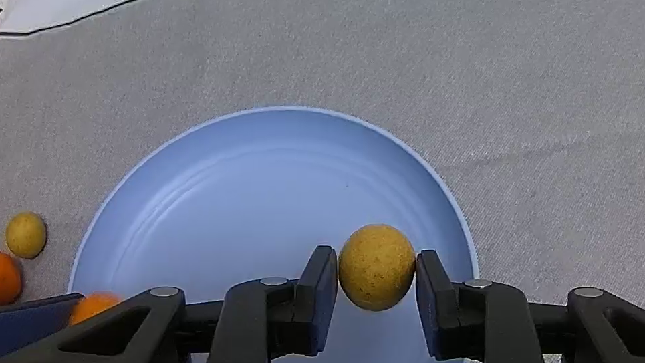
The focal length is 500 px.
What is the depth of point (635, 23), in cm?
30.3
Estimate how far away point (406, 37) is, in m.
0.318
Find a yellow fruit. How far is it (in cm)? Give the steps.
Location: (376, 267)
Edges: (376, 224), (376, 311)
Apparent size = 311 - 224 = 87 px
Real size ≈ 2.5 cm
Distance = focal length × real size / apparent size = 500 × 2.5 / 87 = 14.4 cm
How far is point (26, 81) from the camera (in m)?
0.343
